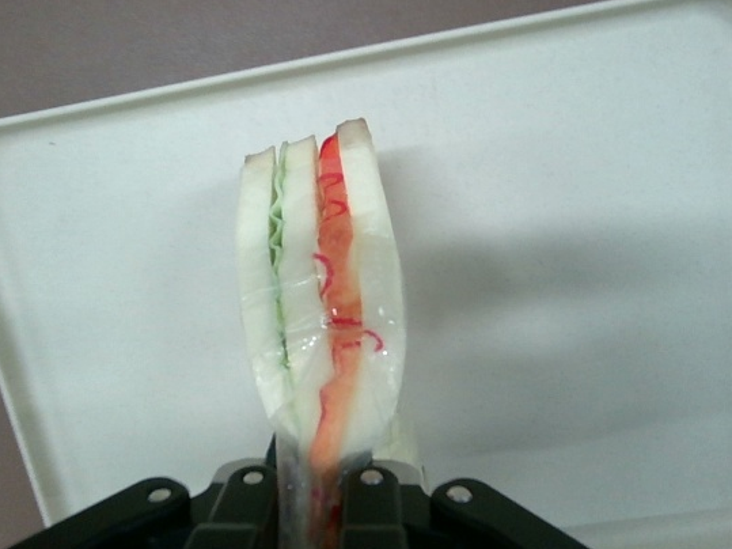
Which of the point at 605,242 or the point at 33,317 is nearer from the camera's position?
the point at 605,242

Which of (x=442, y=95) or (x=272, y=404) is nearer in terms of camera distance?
(x=272, y=404)

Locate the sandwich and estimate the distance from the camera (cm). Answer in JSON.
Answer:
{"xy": [323, 315], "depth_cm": 14.4}

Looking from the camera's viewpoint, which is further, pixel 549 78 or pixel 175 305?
pixel 175 305

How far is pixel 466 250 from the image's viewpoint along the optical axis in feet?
0.806

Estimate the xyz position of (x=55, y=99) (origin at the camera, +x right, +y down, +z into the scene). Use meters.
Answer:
(-0.145, -0.081, 0.243)

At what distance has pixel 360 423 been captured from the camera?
131 millimetres

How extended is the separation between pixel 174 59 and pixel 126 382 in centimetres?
16.0

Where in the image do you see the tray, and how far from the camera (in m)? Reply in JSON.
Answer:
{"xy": [581, 207], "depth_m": 0.239}

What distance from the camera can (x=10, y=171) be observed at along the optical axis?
24.8 centimetres

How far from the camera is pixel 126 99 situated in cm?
23.6

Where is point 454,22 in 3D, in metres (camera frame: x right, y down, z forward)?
(0.038, -0.110, 0.227)

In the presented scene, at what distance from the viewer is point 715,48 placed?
223 millimetres

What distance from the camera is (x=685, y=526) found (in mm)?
271

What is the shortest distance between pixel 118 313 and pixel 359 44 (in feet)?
0.566

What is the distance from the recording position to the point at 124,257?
0.836 feet

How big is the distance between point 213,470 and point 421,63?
22.7 cm

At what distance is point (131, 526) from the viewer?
100 millimetres

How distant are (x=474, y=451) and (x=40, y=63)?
10.97 inches
